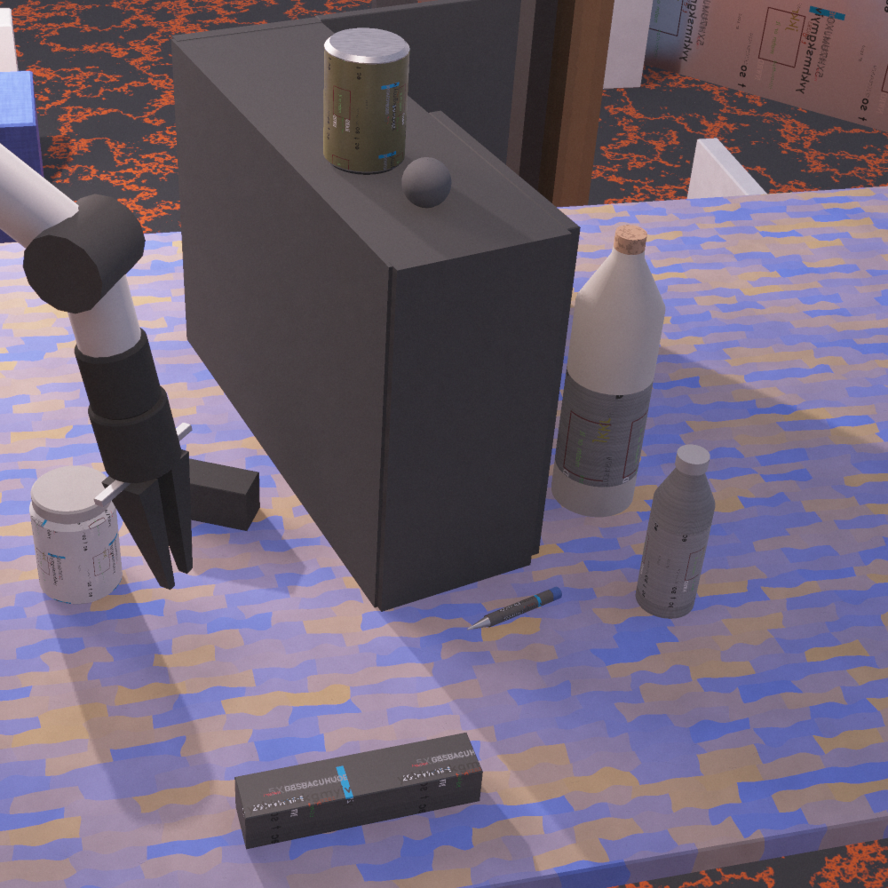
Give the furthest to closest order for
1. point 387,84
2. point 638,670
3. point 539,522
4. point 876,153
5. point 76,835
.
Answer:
point 876,153, point 539,522, point 638,670, point 387,84, point 76,835

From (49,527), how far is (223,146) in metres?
0.425

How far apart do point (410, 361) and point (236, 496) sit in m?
0.307

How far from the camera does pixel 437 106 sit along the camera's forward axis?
5.738ft

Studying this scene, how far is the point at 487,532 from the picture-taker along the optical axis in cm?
141.2

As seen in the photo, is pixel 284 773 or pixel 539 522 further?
pixel 539 522

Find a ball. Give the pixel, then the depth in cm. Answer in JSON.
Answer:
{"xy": [426, 182], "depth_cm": 124.3}

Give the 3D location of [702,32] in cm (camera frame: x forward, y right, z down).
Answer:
(464.3, 81.5, -129.7)

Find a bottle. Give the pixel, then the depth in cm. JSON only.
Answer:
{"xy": [677, 537], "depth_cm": 136.0}

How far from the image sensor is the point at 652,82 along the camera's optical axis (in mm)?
4688

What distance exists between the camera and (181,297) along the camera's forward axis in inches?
72.52

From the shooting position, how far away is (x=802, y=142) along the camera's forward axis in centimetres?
438.4

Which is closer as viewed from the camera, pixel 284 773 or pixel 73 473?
pixel 284 773

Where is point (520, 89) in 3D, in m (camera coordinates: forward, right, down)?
(2.640, 0.138, -0.635)

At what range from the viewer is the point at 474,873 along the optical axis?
3.832ft

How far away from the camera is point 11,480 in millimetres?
1529

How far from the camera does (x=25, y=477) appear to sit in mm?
1535

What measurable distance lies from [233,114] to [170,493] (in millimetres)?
467

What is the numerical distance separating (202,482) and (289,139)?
0.351 metres
